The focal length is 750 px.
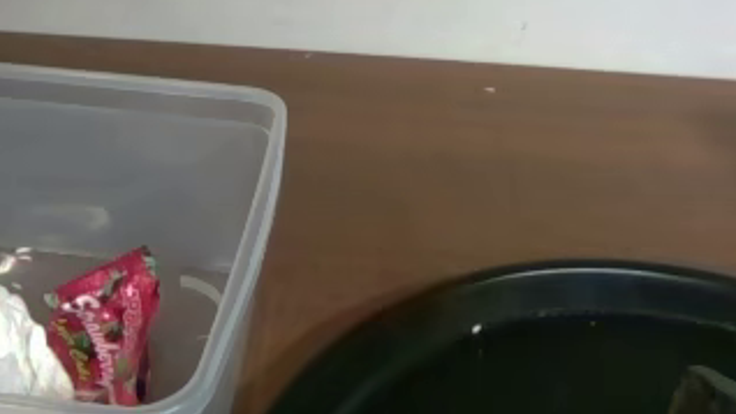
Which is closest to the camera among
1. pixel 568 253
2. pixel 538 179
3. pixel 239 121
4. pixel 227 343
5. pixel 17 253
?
pixel 227 343

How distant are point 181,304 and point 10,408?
172 millimetres

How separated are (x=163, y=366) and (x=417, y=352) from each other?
110 millimetres

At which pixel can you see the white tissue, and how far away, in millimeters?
(8, 366), 274 millimeters

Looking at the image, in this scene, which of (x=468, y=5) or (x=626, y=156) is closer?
(x=626, y=156)

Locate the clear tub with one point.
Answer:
[239, 230]

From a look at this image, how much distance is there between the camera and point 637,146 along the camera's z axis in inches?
20.96

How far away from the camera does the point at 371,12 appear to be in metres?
0.60

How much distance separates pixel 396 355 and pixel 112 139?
0.16 meters

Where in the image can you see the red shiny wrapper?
(105, 324)

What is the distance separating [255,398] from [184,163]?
0.11 m

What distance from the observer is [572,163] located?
19.93 inches

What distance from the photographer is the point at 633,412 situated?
0.33 metres

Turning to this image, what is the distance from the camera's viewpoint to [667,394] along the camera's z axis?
338mm

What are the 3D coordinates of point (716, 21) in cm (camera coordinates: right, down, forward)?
(27.8, -15.0, 61.3)

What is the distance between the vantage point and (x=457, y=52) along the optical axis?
24.58 inches

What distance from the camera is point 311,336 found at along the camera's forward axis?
0.35 m

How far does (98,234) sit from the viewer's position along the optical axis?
1.205 feet

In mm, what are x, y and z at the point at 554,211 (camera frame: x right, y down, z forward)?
(109, 2, 457)

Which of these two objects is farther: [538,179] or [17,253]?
[538,179]
